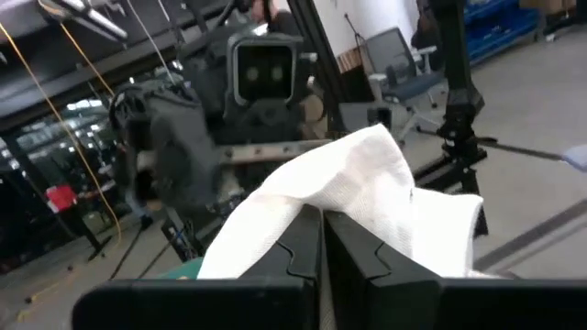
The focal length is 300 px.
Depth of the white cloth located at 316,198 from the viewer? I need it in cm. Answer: 9.9 cm
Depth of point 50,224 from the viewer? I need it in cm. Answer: 418.2 cm
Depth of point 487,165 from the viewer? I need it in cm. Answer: 221.3 cm
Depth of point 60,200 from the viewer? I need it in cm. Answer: 362.1 cm
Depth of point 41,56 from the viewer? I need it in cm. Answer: 367.3 cm
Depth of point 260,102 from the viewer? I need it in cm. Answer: 22.4 cm
